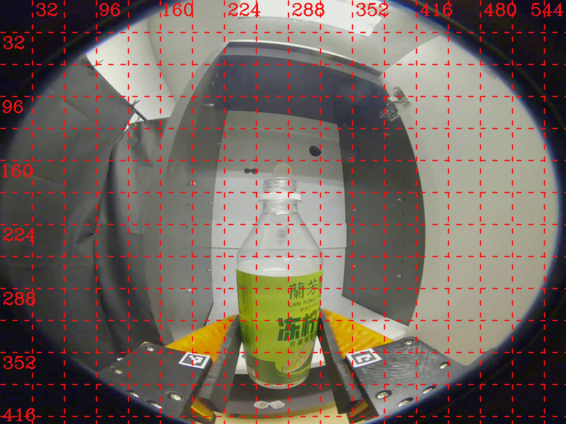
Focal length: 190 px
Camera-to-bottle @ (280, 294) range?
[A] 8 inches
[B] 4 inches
B
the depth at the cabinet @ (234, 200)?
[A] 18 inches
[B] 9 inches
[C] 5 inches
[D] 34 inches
A
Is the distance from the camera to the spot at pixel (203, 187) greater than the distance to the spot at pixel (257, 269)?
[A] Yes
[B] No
A
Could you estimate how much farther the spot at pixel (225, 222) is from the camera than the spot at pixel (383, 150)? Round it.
3 inches
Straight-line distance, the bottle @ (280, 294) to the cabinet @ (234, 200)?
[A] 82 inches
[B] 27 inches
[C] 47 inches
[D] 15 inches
D
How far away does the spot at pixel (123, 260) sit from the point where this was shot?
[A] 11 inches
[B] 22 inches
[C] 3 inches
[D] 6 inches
B
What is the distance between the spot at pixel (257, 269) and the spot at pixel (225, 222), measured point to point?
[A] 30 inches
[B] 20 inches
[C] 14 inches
C
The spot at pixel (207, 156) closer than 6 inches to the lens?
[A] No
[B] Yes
A
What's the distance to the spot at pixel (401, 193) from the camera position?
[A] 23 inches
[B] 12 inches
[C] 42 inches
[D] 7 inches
B
